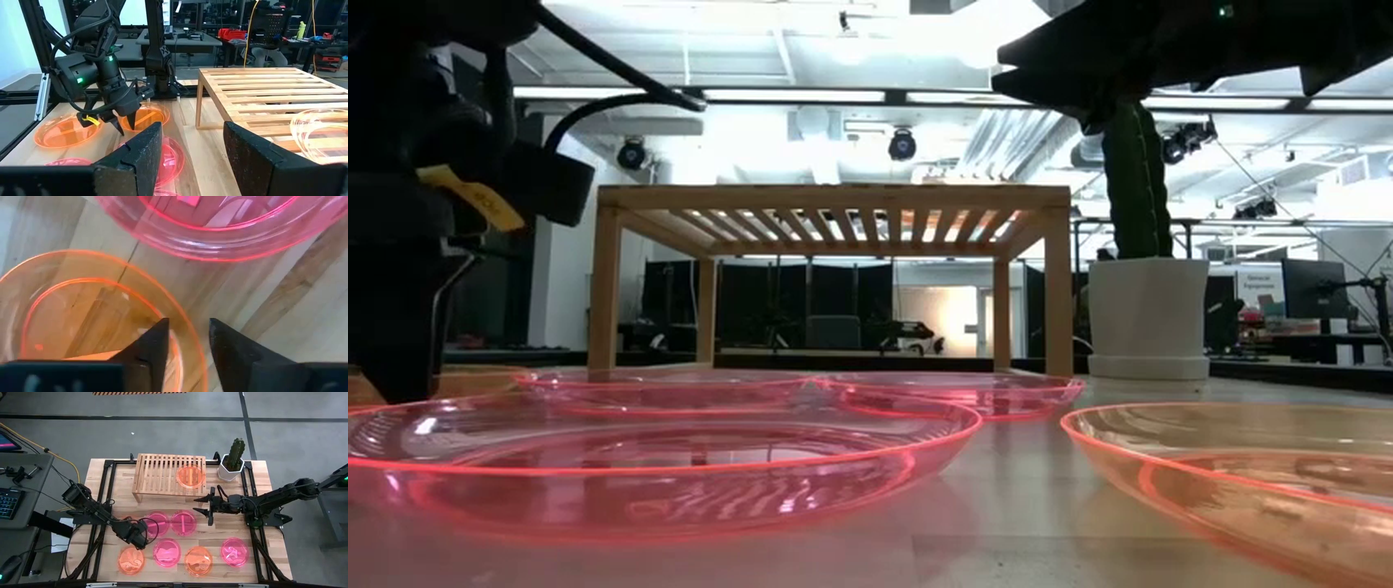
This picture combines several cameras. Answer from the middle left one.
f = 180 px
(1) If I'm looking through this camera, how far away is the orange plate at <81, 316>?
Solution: about 12.6 centimeters
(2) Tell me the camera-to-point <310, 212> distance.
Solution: about 9.8 centimeters
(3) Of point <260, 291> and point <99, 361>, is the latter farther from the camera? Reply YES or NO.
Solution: NO
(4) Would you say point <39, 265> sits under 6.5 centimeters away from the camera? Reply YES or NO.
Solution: NO
